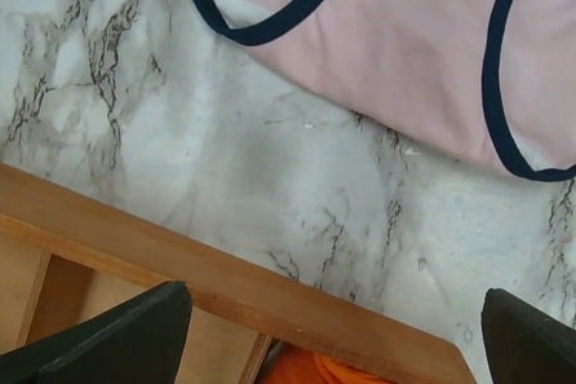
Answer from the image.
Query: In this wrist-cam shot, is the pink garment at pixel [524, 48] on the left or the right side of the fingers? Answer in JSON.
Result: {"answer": "right"}
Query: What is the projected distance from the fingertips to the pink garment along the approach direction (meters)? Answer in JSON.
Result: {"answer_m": 0.116}
